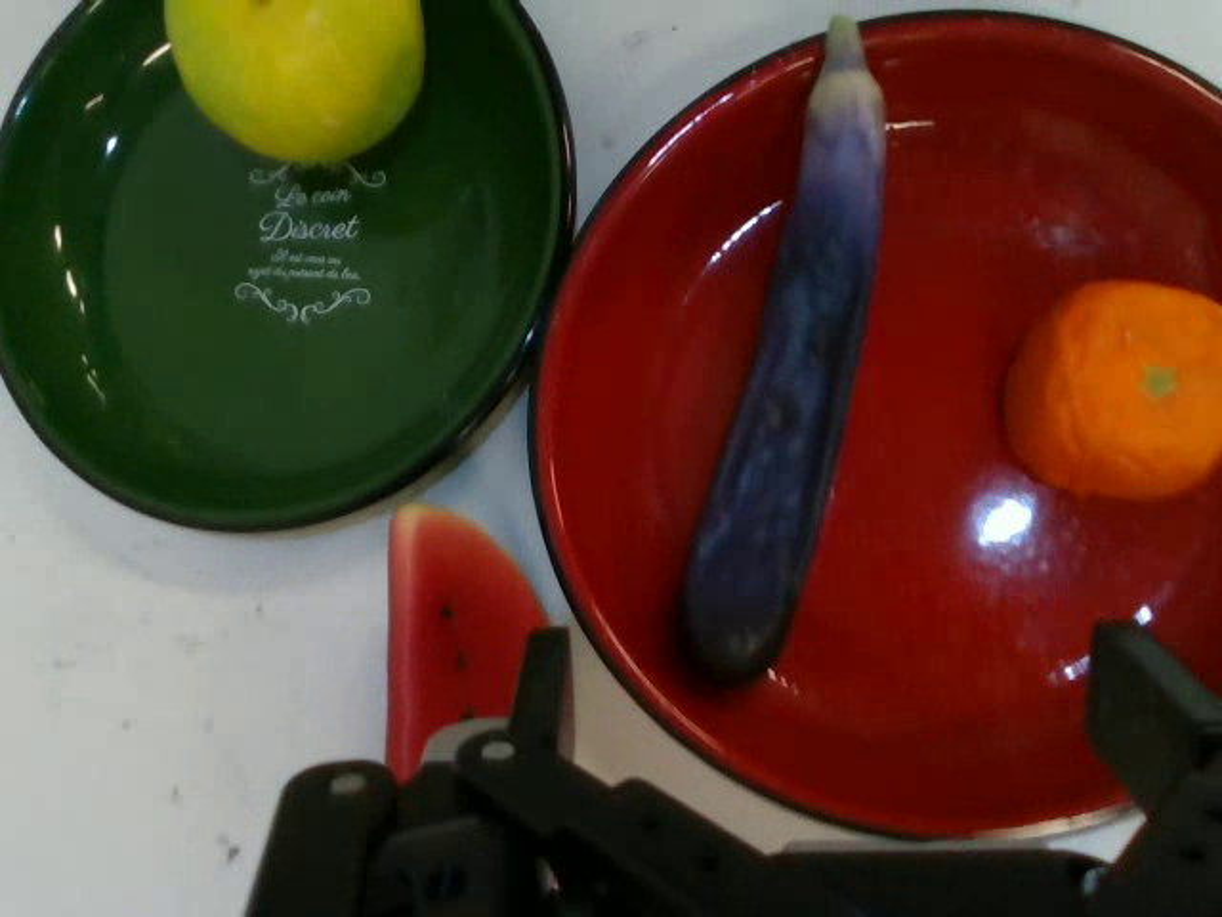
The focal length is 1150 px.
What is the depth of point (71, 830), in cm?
42.0
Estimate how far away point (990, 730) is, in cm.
35.0
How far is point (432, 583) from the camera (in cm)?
32.7
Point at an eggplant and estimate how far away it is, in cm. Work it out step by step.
Position in the image: (757, 530)
Edge pixels: (719, 678), (874, 83)
Apparent span = sqrt((874 - 719)**2 + (678 - 83)**2) = 615 px
Real span ~ 18.6 cm
Depth = focal length * real span / apparent span = 1150 * 18.6 / 615 = 34.8 cm
